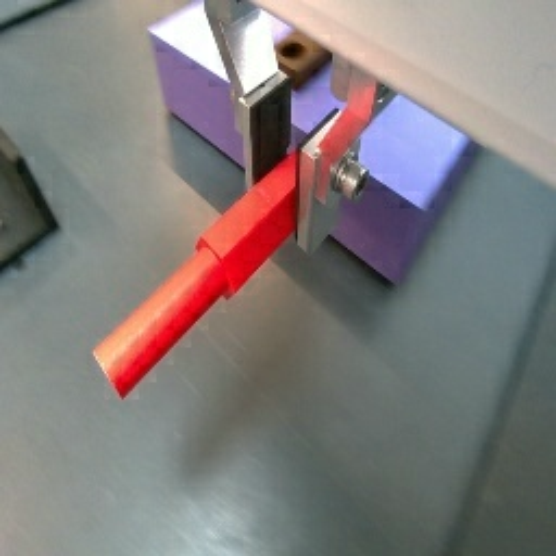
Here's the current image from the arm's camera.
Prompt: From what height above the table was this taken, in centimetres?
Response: 17.3 centimeters

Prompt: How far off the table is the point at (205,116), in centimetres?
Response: 2.1 centimeters

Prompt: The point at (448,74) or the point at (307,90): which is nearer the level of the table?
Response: the point at (307,90)

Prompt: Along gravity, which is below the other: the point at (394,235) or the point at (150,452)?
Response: the point at (150,452)

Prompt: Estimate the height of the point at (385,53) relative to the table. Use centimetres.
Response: 14.0 centimeters

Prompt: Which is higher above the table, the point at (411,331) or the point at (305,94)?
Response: the point at (305,94)

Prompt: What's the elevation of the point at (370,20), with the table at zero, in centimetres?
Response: 14.3 centimeters

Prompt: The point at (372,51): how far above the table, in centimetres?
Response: 13.9 centimeters

